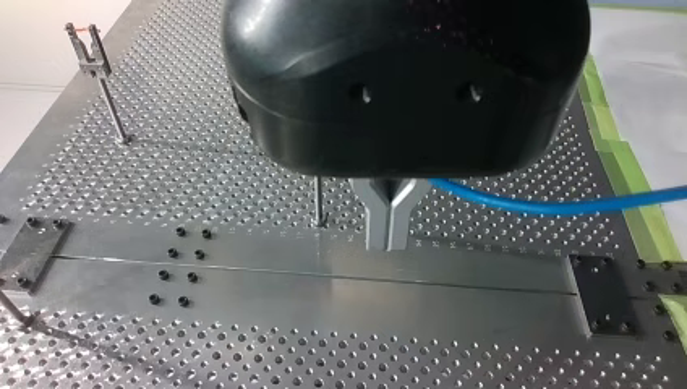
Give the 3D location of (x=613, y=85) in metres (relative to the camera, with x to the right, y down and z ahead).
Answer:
(0.438, -0.199, 0.816)

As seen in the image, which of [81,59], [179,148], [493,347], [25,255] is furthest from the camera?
[179,148]

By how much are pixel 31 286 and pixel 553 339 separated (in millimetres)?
542

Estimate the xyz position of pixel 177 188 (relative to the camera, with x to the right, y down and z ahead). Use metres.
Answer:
(-0.215, -0.021, 0.622)

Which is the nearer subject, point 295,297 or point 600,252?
point 295,297

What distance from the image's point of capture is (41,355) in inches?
18.47

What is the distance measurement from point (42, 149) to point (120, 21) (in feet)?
1.138

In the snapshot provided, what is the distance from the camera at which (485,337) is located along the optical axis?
0.497 metres

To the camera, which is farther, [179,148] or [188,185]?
[179,148]

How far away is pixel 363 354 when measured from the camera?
0.480m

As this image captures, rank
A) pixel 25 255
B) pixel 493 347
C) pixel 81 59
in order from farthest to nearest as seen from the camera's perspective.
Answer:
pixel 81 59 > pixel 25 255 > pixel 493 347

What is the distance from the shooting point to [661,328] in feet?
1.673

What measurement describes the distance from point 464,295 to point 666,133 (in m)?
0.454

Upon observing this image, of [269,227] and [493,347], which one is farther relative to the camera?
[269,227]

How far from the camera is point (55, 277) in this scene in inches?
20.79

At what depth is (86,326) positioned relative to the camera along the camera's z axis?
1.612 feet

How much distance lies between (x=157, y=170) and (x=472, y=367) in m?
0.450

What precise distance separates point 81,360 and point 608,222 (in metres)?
0.600

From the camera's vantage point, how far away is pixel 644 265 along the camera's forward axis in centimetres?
56.3

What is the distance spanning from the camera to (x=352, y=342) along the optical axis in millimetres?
488

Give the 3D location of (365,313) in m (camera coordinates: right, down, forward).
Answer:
(0.018, 0.112, 0.511)

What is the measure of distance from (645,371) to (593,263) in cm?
12.5

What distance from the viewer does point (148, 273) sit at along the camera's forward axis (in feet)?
1.758
